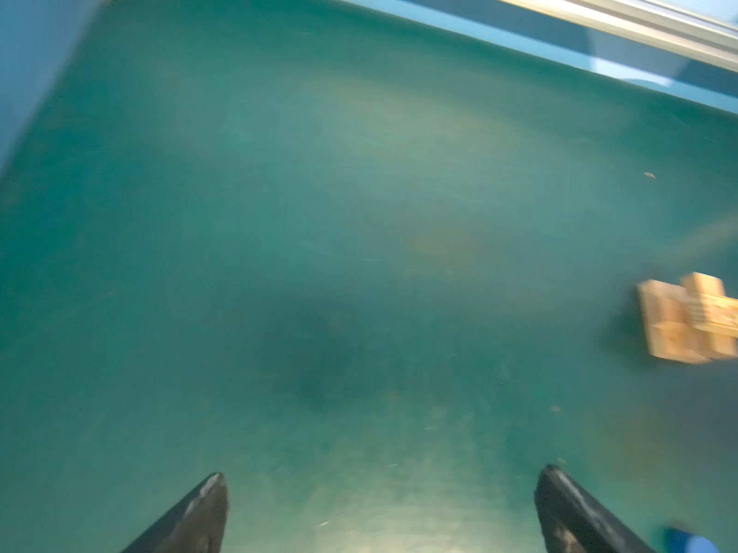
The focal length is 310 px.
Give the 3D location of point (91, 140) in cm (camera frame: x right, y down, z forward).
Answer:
(-24.5, -11.2, 29.8)

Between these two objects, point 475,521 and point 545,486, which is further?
point 475,521

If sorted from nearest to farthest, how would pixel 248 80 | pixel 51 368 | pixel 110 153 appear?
pixel 51 368 → pixel 110 153 → pixel 248 80

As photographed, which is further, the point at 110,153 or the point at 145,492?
the point at 110,153

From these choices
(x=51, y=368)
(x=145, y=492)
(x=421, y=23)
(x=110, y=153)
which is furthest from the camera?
(x=421, y=23)

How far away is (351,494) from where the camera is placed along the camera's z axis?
0.214m

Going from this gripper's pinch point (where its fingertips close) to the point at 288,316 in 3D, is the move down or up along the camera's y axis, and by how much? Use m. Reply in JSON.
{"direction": "up", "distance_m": 0.027}

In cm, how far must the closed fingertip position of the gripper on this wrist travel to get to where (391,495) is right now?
15.8

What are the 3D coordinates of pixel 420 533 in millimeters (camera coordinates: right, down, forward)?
(38, 175, 209)

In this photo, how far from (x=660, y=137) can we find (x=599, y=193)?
0.162 metres

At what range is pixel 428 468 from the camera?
22.7 cm

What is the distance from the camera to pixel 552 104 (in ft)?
1.372

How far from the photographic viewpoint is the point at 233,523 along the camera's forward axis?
19.9cm

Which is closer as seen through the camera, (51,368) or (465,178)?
(51,368)

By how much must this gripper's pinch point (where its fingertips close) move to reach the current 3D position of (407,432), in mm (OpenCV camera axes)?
(28, 56, 147)

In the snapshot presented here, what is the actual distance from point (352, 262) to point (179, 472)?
7.65 inches

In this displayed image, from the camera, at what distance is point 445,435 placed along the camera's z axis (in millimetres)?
238

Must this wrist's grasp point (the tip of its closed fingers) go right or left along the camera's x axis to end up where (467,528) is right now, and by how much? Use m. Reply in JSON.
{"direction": "right", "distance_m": 0.071}

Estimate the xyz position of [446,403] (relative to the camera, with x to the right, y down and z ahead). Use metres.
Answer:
(0.065, 0.100, 0.248)

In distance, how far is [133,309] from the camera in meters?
0.245

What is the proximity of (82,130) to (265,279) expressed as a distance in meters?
0.211

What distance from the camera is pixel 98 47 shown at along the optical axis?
341 mm

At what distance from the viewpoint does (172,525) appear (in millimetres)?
69

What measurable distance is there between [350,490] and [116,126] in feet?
1.184

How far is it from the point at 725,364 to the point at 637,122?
1.022 feet

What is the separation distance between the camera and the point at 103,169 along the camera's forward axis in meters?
0.288

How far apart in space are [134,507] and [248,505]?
7.1 centimetres
